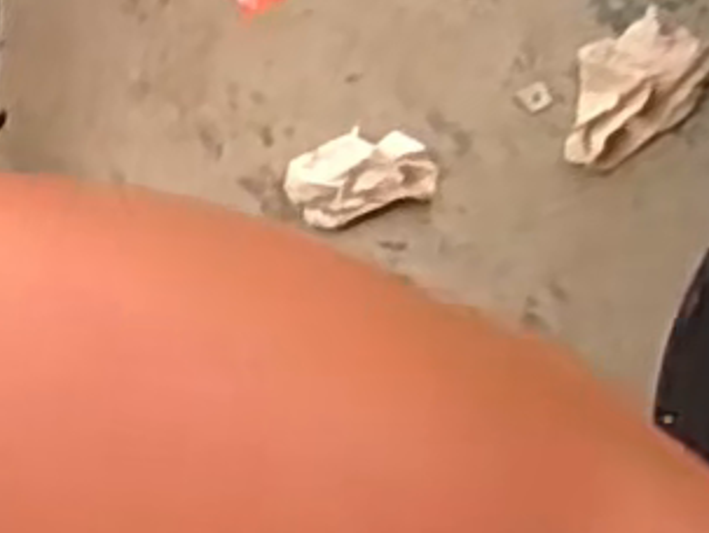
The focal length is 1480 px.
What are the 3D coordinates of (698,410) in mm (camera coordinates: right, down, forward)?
(156, 66, 696)

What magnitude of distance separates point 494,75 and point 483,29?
34 millimetres

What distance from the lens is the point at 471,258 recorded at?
857 mm

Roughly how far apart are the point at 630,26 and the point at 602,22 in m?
0.022

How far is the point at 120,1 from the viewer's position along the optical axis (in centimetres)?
92.4

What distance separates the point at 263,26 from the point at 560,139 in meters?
0.197

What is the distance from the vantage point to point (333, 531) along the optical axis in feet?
0.585

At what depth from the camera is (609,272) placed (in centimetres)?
85.8

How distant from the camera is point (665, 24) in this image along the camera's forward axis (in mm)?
892

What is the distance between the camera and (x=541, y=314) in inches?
33.39

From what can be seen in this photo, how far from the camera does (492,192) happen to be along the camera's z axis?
34.34 inches

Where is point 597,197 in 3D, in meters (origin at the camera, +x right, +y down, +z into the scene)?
(0.141, -0.040, 0.884)

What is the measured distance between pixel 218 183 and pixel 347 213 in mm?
78

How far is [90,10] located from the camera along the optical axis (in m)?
0.916

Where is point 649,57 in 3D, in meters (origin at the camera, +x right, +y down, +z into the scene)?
(0.170, -0.122, 0.884)

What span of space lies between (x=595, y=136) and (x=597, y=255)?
7.0 cm

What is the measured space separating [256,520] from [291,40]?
0.764 m

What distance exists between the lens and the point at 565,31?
3.024 ft
